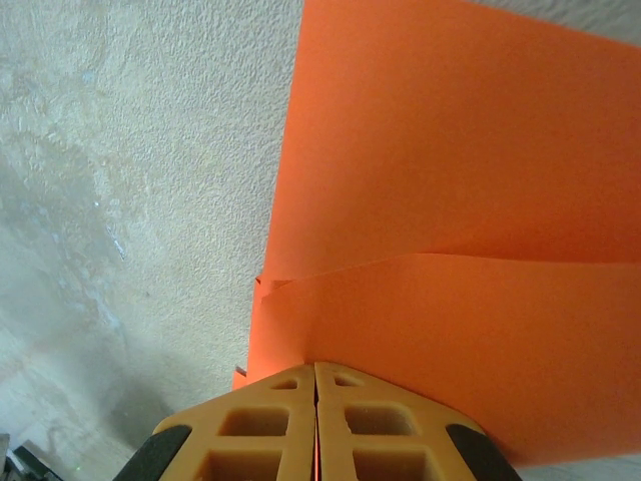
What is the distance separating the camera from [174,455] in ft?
0.18

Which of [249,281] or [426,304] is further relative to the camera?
[249,281]

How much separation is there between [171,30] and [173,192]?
34mm

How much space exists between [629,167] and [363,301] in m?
0.04

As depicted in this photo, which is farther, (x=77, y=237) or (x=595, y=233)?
(x=77, y=237)

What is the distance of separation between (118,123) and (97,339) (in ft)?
0.36

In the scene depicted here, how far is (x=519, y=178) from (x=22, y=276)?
200 mm

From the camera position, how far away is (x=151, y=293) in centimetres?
11.8

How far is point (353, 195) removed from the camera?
2.59 inches

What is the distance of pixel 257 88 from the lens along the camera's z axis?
6.5cm

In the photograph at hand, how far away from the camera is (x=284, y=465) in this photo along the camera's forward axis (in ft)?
0.18

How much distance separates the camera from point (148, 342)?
13.6 centimetres

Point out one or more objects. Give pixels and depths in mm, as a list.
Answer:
- paper (451, 180): 58 mm

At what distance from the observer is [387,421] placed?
0.07 meters

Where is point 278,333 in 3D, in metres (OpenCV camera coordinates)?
(-0.009, 0.021, 0.089)

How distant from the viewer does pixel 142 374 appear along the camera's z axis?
153 millimetres

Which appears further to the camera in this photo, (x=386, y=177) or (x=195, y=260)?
(x=195, y=260)

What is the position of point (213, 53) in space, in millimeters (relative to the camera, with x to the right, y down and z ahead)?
(-18, -31, 66)
